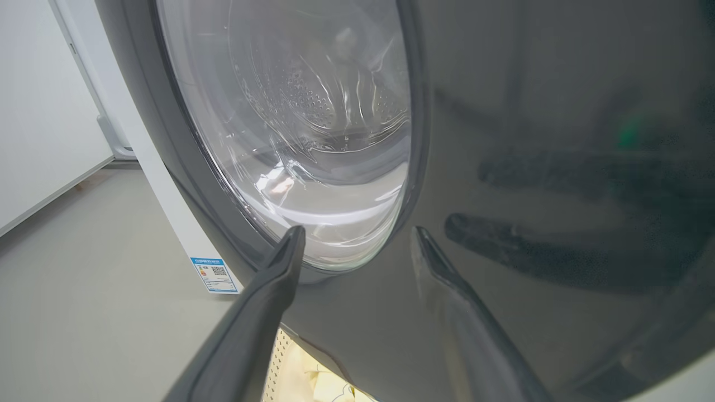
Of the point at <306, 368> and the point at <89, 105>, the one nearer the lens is the point at <306, 368>.
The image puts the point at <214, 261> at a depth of 20.5 inches.
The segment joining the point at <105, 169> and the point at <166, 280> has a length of 32.9 inches.
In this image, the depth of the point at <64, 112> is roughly 34.8 inches.
